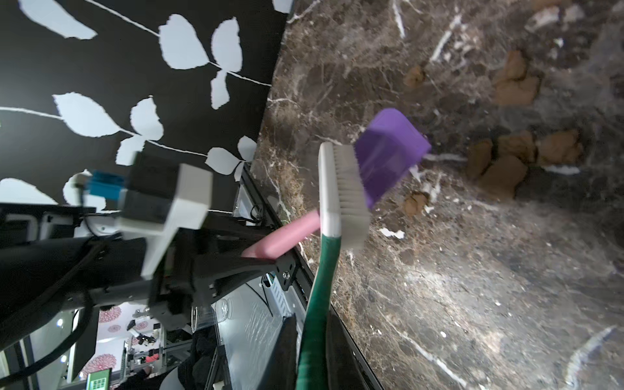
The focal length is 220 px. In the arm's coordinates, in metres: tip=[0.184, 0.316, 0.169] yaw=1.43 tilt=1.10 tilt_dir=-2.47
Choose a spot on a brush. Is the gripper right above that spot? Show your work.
Brush: pixel (322, 266)
Going straight down, the gripper lands at: (463, 288)
Error right in the image ≈ -0.003 m
Error up in the image ≈ 0.023 m
Image right, in the arm's axes = (cos(yaw), sin(yaw)) = (cos(1.43), sin(1.43)) = (0.140, 0.990)
Image up, in the arm's axes = (-sin(yaw), cos(yaw)) = (-0.990, 0.140)
Move = error right * image right + error up * image up = -0.003 * (0.140, 0.990) + 0.023 * (-0.990, 0.140) = (-0.023, 0.000) m
New position = tip + move = (0.184, 0.316) + (-0.023, 0.000) = (0.161, 0.316) m
Distance to move = sqrt((-0.023)^2 + 0.000^2) = 0.023 m
Lined up (within 0.02 m)? 0.023 >= 0.02, so no
